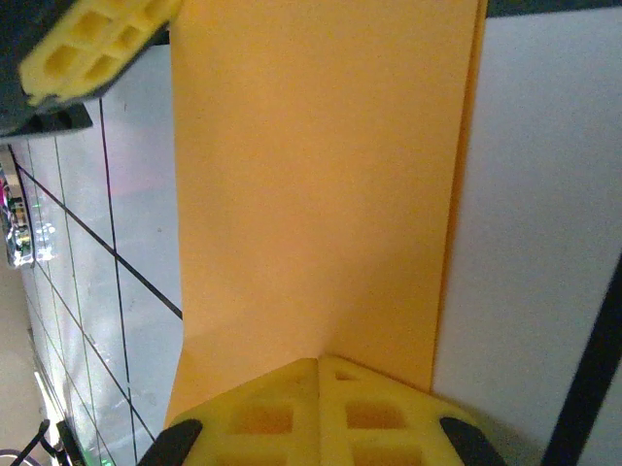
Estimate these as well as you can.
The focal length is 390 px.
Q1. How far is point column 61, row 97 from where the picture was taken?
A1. Close to 10.4 cm.

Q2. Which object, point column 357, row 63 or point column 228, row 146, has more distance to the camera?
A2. Farther: point column 228, row 146

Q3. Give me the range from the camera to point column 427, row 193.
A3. Roughly 6.4 cm.

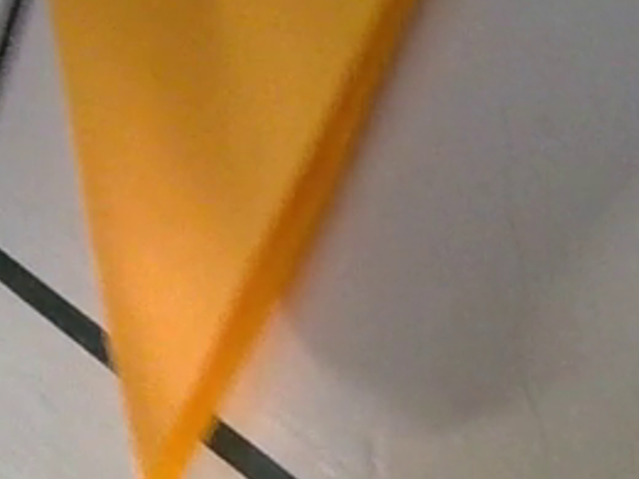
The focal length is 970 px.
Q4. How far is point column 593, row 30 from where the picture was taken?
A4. Close to 8.9 cm.

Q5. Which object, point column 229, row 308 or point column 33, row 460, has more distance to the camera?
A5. Farther: point column 33, row 460

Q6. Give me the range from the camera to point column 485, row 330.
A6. Roughly 9.5 cm.

